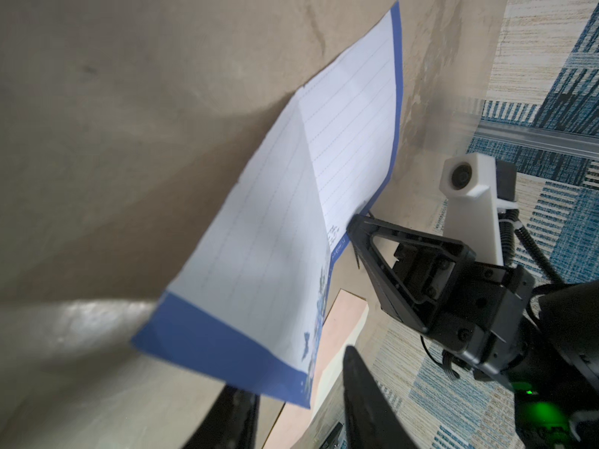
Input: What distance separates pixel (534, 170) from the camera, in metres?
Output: ~0.619 metres
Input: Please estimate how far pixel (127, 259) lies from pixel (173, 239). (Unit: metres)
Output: ~0.012 metres
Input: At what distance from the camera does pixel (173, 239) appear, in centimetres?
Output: ~7.4 centimetres
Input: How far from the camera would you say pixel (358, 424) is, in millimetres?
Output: ~79 millimetres
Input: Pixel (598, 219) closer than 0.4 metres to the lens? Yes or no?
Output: no
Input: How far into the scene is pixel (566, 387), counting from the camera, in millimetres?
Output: ~193 millimetres
